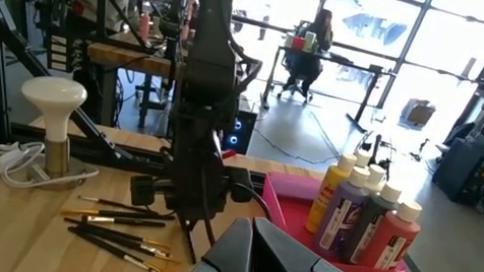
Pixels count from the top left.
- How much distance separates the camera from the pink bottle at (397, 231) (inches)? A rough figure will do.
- Its depth is about 18in.
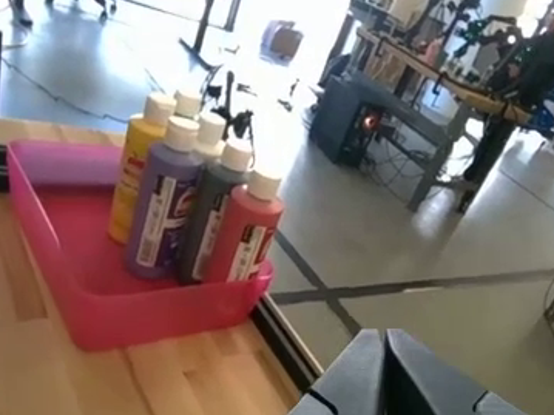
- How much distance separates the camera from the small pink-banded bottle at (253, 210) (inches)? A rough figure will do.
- Its depth is about 17in.
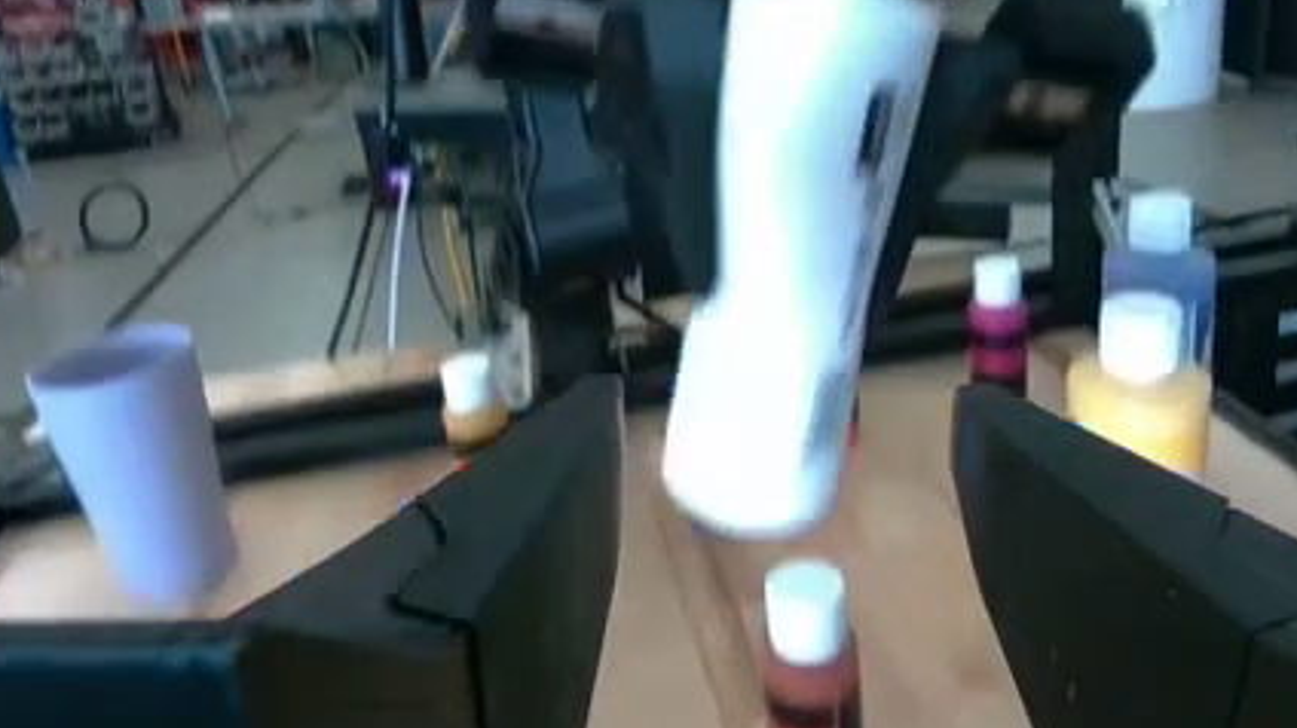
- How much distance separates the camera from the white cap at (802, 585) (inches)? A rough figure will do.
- Its depth is about 13in.
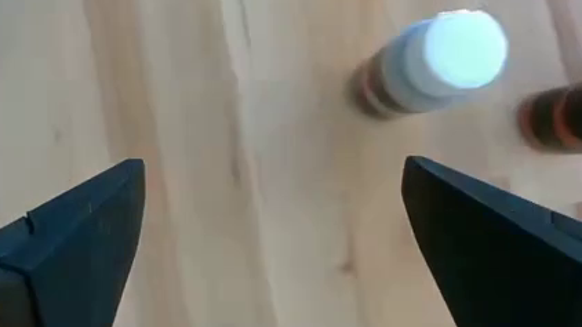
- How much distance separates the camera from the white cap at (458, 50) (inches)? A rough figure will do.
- Its depth is about 6in.
